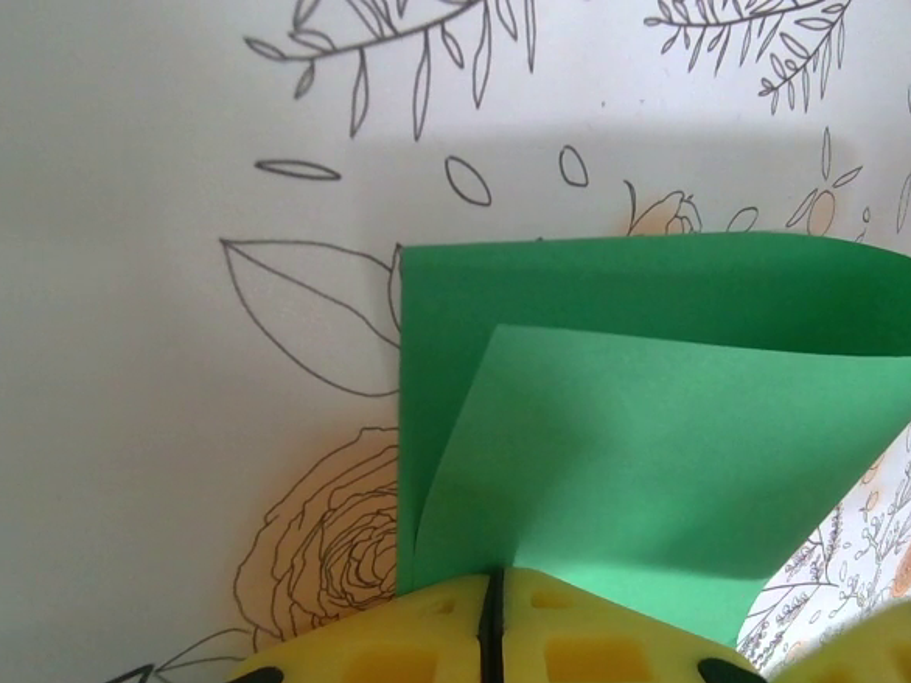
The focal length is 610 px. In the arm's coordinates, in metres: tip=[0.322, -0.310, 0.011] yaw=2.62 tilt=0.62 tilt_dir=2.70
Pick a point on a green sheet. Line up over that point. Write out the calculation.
Green sheet: pixel (638, 416)
Going straight down, the gripper lands at: (488, 596)
Error right in the image: about 0.018 m
Error up in the image: about 0.031 m
Image right, in the arm's axes = (cos(yaw), sin(yaw)) = (cos(2.62), sin(2.62)) = (-0.867, 0.498)
Image up, in the arm's axes = (-sin(yaw), cos(yaw)) = (-0.498, -0.867)
Move = error right * image right + error up * image up = 0.018 * (-0.867, 0.498) + 0.031 * (-0.498, -0.867) = (-0.031, -0.018) m
Target = tip + move = (0.322, -0.310) + (-0.031, -0.018) = (0.291, -0.328) m
Length of the move = sqrt((-0.031)^2 + (-0.018)^2) = 0.036 m
Lined up before moving (within 0.02 m)? 0.036 >= 0.02, so no
